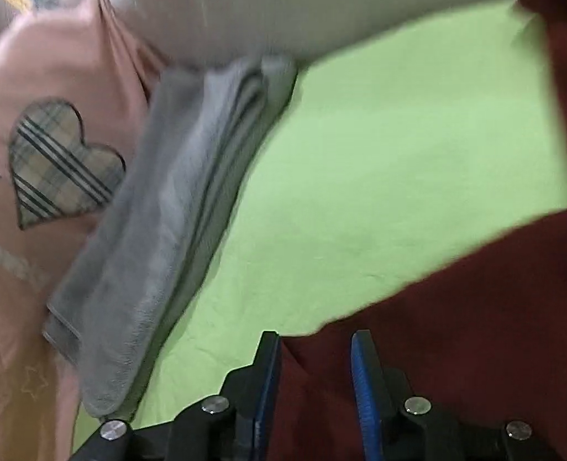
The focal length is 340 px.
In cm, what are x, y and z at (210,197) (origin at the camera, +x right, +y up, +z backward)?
(-7.5, 3.5, -34.3)

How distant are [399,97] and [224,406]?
22.5 centimetres

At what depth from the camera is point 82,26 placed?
418mm

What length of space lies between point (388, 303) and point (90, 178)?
0.496 meters

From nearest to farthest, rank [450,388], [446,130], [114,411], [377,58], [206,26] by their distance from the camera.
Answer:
[450,388] → [446,130] → [377,58] → [114,411] → [206,26]

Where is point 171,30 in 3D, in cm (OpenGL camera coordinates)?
(-16.7, 28.8, -40.9)

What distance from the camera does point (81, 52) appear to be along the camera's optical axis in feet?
1.392

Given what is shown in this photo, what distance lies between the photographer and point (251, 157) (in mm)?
353

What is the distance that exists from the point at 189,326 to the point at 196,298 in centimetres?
3.2

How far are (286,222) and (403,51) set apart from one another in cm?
16.9

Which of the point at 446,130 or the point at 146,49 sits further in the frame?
the point at 146,49

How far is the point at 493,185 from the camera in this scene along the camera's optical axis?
14.7 cm

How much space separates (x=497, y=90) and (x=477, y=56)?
0.037 m

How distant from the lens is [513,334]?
0.104 meters

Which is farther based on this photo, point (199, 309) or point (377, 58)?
point (199, 309)

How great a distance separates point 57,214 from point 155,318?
0.268m

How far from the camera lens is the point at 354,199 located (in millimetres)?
217

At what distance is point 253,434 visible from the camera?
69 millimetres

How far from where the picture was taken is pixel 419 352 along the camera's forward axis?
133 millimetres

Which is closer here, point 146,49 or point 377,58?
point 377,58

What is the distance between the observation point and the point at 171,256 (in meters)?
0.339

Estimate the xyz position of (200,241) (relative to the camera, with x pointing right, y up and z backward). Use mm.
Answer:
(-87, -11, -347)

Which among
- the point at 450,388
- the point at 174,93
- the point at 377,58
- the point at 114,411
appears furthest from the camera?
the point at 174,93
